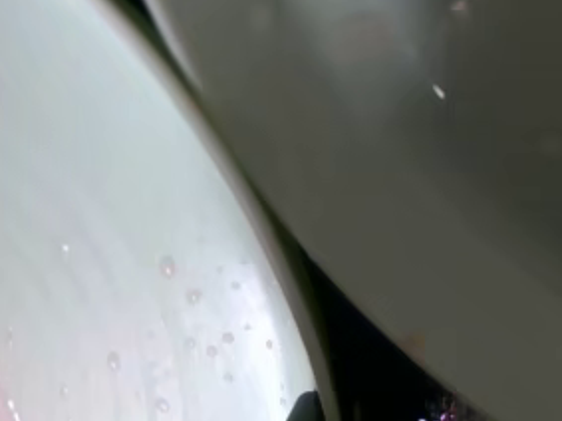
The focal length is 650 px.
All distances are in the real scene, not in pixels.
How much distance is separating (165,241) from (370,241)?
32mm

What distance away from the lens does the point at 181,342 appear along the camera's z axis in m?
0.10

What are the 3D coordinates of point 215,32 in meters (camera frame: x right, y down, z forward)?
(-0.008, -0.022, 0.082)

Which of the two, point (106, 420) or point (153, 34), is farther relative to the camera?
point (106, 420)

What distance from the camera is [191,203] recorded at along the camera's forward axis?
0.307 ft

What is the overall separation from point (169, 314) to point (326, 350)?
25 mm

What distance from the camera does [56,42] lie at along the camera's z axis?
0.307 feet

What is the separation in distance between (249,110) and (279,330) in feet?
0.11

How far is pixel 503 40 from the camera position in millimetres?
74

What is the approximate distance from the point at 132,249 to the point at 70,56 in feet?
0.10

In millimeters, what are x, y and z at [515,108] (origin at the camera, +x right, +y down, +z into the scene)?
(28, -12, 76)

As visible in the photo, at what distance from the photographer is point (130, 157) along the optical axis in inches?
3.76

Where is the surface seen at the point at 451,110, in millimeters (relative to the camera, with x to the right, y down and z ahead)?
(21, -12, 78)

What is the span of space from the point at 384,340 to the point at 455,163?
30 millimetres

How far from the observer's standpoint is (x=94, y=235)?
0.335 ft

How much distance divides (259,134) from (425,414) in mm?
50

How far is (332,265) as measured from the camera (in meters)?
0.08

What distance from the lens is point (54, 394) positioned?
11.7 cm

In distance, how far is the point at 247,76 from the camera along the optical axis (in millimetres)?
82

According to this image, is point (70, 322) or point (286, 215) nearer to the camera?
point (286, 215)

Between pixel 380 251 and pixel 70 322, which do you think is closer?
pixel 380 251
